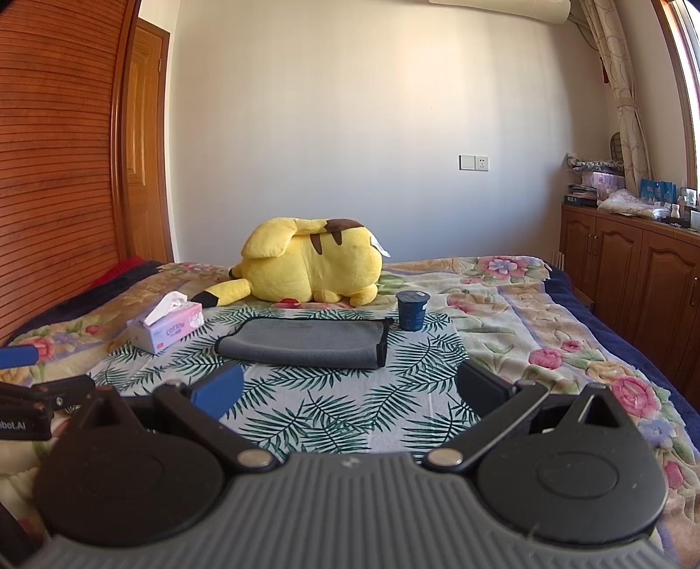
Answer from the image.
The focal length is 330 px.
2.6 cm of clearance, enough for the dark blue cup seen at (411, 301)?
(A) Yes (B) No
B
What is the longest dimension of the dark blue cup seen at (411, 301)?
(A) 12.3 cm (B) 8.0 cm
B
how far away is the grey towel seen at (346, 344) from the camera in this shot
(A) 38.3 cm (B) 55.9 cm
B
